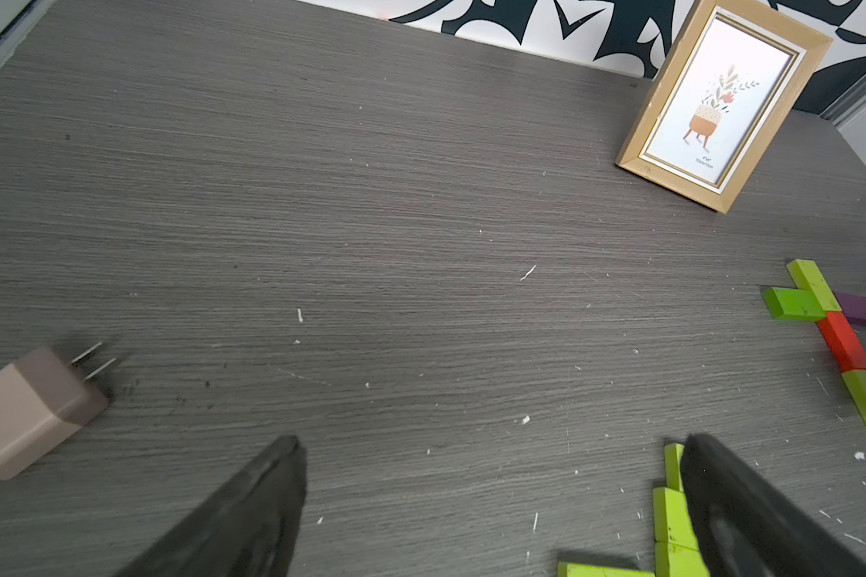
(1) Is the beige plug charger at column 33, row 403 right of the gripper or left of it?
Solution: Left.
(2) What's the approach distance from the fingertips to the beige plug charger at column 33, row 403? Roughly is fine.
Solution: Roughly 3 inches.
